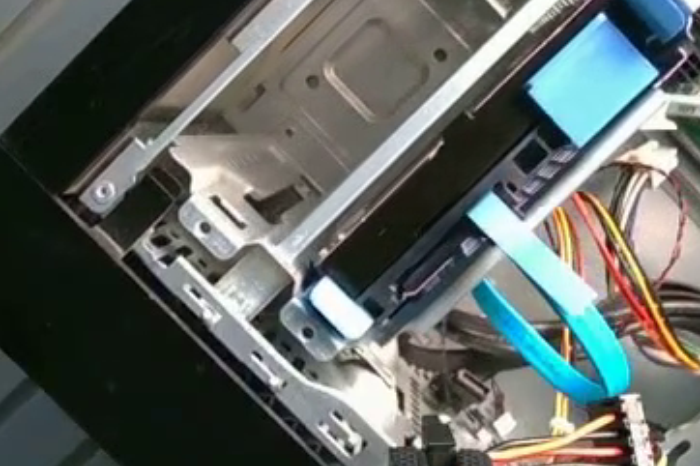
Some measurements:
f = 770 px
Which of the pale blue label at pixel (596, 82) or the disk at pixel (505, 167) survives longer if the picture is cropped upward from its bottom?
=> The pale blue label
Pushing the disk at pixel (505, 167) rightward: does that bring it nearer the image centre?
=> No
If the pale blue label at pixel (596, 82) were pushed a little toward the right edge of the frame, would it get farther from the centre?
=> Yes
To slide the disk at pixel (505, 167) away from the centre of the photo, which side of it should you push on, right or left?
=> Left
